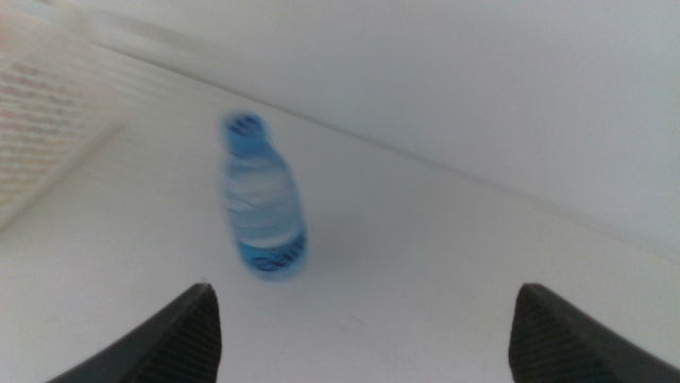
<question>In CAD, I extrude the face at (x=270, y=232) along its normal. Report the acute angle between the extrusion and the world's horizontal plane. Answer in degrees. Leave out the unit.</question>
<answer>5</answer>
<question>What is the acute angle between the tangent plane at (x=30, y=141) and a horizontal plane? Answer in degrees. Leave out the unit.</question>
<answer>86</answer>
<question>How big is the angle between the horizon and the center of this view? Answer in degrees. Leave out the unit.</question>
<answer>49</answer>
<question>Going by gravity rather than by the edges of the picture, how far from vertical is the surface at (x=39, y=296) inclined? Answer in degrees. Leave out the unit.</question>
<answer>90</answer>
